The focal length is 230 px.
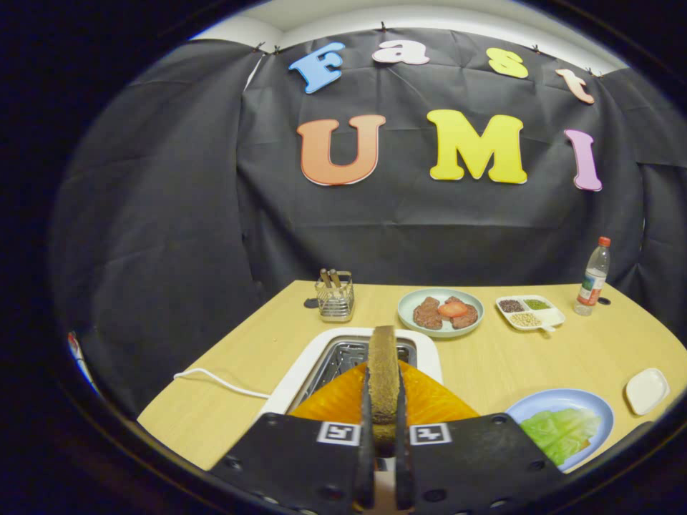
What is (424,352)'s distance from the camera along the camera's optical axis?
164mm

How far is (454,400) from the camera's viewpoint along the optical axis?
0.256ft

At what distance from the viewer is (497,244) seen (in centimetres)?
66.1

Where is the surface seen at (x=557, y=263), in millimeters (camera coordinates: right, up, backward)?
(807, -23, -596)

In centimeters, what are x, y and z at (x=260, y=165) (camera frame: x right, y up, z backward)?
(-34.4, 40.1, -78.9)

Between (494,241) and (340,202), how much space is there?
55.9 centimetres

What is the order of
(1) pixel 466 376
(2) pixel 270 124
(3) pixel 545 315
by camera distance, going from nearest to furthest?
(1) pixel 466 376, (3) pixel 545 315, (2) pixel 270 124

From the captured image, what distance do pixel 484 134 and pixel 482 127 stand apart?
0.102 ft

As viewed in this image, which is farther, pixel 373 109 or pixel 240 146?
pixel 240 146

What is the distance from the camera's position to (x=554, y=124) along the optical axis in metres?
0.433

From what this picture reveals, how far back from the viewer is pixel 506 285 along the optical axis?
68.6cm

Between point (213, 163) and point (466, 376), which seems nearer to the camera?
point (466, 376)

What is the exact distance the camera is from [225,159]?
2.408ft

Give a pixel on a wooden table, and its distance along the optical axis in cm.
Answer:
[500,361], 29.7 cm

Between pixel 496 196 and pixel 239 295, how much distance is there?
3.399 feet

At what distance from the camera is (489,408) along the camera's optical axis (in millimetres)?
204

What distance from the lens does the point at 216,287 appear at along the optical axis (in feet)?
2.481

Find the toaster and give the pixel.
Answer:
[336,357]

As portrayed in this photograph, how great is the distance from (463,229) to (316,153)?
0.606 m

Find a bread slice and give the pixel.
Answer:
(383, 368)
